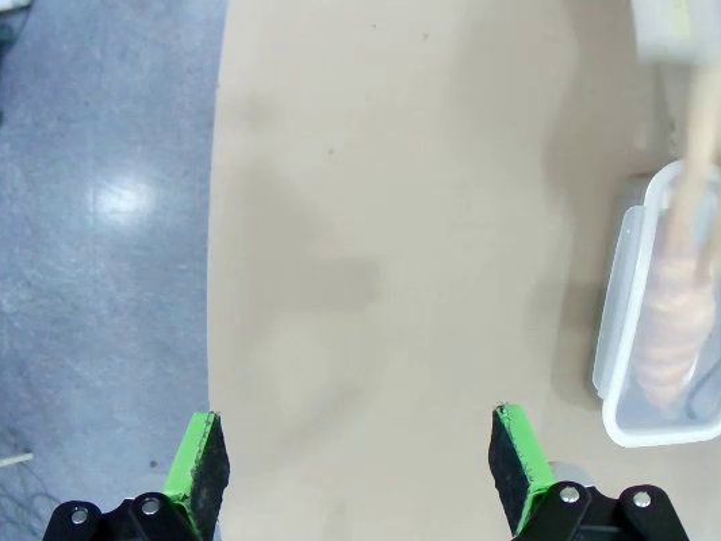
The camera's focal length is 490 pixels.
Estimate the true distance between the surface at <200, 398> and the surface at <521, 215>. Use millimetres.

Around 1145 millimetres, point to point.

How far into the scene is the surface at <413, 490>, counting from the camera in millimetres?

Its depth is about 353 millimetres.

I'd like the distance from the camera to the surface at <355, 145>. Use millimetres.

Roughly 300 millimetres from the viewpoint.

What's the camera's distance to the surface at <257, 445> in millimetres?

Close to 342 millimetres.

